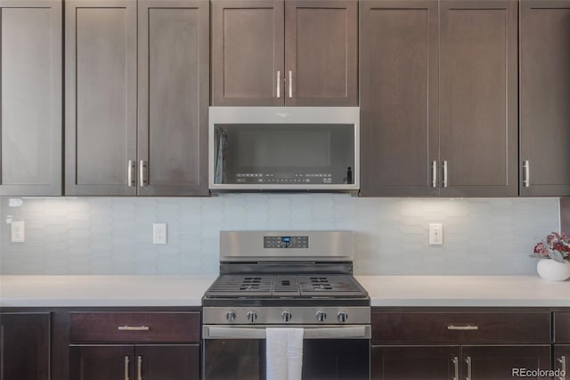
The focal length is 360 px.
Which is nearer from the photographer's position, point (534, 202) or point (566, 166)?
point (566, 166)

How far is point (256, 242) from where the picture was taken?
6.68ft

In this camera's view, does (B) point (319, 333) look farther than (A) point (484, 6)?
No

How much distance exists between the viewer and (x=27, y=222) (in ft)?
6.89

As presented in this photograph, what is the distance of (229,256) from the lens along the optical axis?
2027 mm

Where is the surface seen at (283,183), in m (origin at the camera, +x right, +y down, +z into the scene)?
(-0.01, -0.03, 1.73)

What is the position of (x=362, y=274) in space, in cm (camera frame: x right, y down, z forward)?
(46, 50, 212)

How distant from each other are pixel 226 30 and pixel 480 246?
188 centimetres

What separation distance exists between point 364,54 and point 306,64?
0.29 m

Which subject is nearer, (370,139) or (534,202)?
(370,139)

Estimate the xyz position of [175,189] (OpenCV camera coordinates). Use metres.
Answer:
(-0.55, 0.00, 1.80)

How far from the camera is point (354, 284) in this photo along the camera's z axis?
1786 millimetres

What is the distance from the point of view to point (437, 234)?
2.11m

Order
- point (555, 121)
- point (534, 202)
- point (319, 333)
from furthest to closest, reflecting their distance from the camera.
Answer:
point (534, 202)
point (555, 121)
point (319, 333)

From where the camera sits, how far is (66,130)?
70.7 inches

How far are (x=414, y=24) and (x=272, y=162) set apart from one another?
100 cm

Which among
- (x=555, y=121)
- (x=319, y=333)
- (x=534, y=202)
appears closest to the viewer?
(x=319, y=333)

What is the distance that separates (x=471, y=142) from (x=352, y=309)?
3.37 feet

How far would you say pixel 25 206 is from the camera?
210 cm

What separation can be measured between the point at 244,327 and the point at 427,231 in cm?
123

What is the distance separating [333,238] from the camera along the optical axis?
2043 millimetres

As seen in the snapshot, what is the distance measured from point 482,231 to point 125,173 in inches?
80.3

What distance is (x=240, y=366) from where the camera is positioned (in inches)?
60.0
